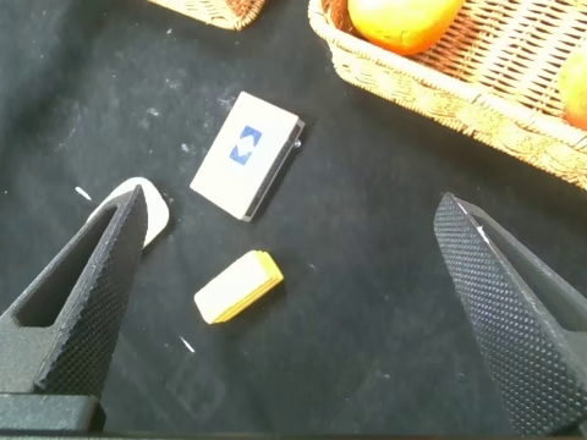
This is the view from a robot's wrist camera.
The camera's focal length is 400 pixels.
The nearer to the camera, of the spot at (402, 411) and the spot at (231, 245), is the spot at (402, 411).
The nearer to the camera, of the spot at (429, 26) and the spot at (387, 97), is the spot at (429, 26).
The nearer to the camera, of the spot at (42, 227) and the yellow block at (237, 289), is the yellow block at (237, 289).
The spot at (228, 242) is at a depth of 0.352 m.
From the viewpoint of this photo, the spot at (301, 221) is 0.331 m away.
